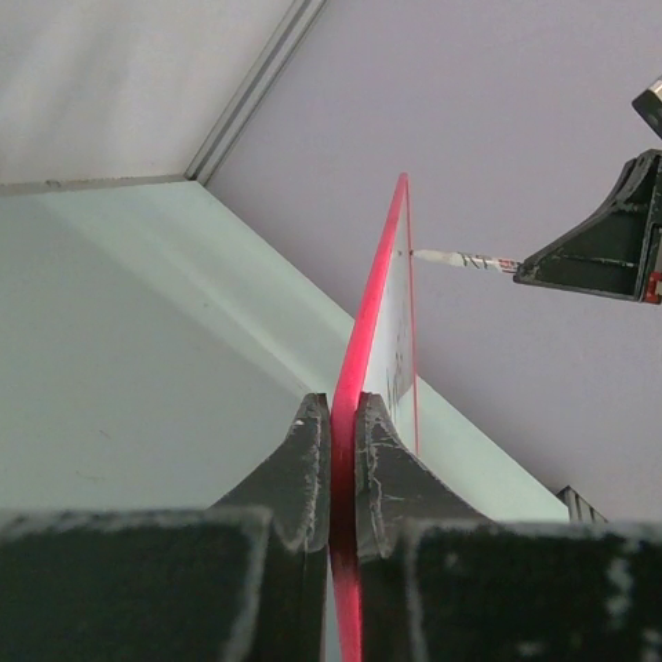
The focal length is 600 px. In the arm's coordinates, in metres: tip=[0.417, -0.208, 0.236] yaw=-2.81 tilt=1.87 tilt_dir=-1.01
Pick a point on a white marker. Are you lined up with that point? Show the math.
White marker: at (490, 262)
Going straight down, the gripper lands: below the image
Offset right in the image ≈ 0.123 m
Offset up in the image ≈ 0.281 m
Image right, in the arm's axes = (cos(yaw), sin(yaw)) = (cos(-2.81), sin(-2.81)) = (-0.946, -0.326)
Image up, in the arm's axes = (-sin(yaw), cos(yaw)) = (0.326, -0.946)
Move = offset right × image right + offset up × image up = 0.123 × (-0.946, -0.326) + 0.281 × (0.326, -0.946) = (-0.025, -0.306) m
New position = tip + move = (0.417, -0.208) + (-0.025, -0.306) = (0.392, -0.514) m
Distance to move = √((-0.025)² + (-0.306)²) = 0.307 m
Lined up (within 0.02 m)? 0.307 ≥ 0.02, so no
